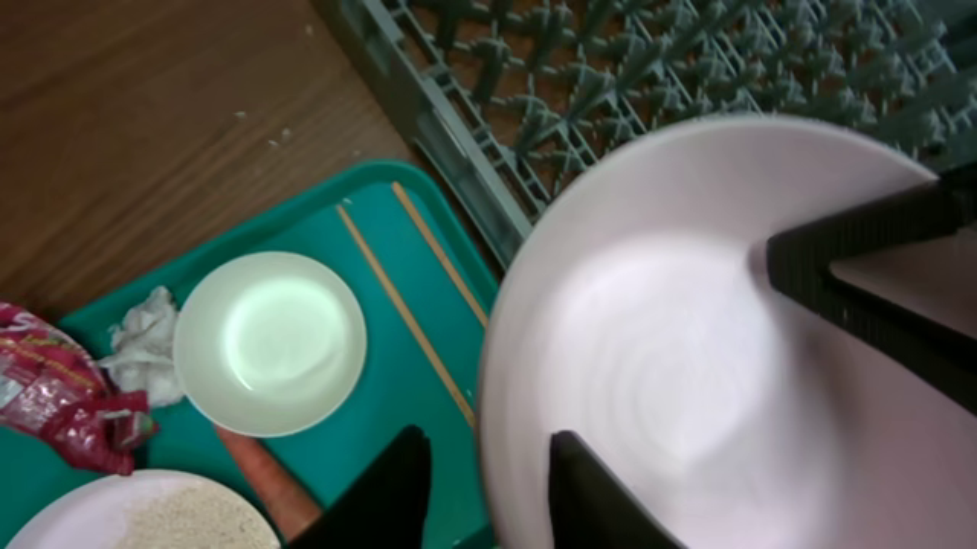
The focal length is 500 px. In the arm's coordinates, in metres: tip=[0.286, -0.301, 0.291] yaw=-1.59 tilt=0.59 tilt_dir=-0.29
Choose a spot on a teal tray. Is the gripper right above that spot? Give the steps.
Teal tray: pixel (402, 397)
Where the gripper would land: (421, 362)
Gap right in the image: about -0.013 m
Gap up in the image: about -0.026 m
Image right, in the arm's axes = (cos(yaw), sin(yaw)) = (cos(-1.59), sin(-1.59)) = (-0.019, -1.000)
Image up, in the arm's axes = (-sin(yaw), cos(yaw)) = (1.000, -0.019)
Move = gap right * image right + gap up * image up = -0.013 * (-0.019, -1.000) + (-0.026) * (1.000, -0.019) = (-0.026, 0.013) m
Target = tip + move = (0.286, -0.301) + (-0.026, 0.013) = (0.260, -0.288) m
Length of the move = sqrt((-0.026)^2 + 0.013^2) = 0.029 m
Lined up (within 0.02 m)? 0.029 >= 0.02, so no
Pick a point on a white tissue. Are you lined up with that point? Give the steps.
White tissue: pixel (141, 363)
Where the gripper would land: (421, 362)
Gap right in the image: about -0.184 m
Gap up in the image: about 0.000 m
Image right, in the arm's axes = (cos(yaw), sin(yaw)) = (cos(-1.59), sin(-1.59)) = (-0.019, -1.000)
Image up, in the arm's axes = (-sin(yaw), cos(yaw)) = (1.000, -0.019)
Move = gap right * image right + gap up * image up = -0.184 * (-0.019, -1.000) + 0.000 * (1.000, -0.019) = (0.003, 0.184) m
Target = tip + move = (0.286, -0.301) + (0.003, 0.184) = (0.289, -0.117) m
Length of the move = sqrt(0.003^2 + 0.184^2) = 0.184 m
Lined up (within 0.02 m)? 0.184 >= 0.02, so no
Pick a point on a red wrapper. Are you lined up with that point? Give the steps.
Red wrapper: pixel (63, 406)
Where the gripper would land: (421, 362)
Gap right in the image: about -0.230 m
Gap up in the image: about -0.026 m
Image right, in the arm's axes = (cos(yaw), sin(yaw)) = (cos(-1.59), sin(-1.59)) = (-0.019, -1.000)
Image up, in the arm's axes = (-sin(yaw), cos(yaw)) = (1.000, -0.019)
Move = gap right * image right + gap up * image up = -0.230 * (-0.019, -1.000) + (-0.026) * (1.000, -0.019) = (-0.022, 0.230) m
Target = tip + move = (0.286, -0.301) + (-0.022, 0.230) = (0.264, -0.071) m
Length of the move = sqrt((-0.022)^2 + 0.230^2) = 0.231 m
Lined up (within 0.02 m)? 0.231 >= 0.02, so no
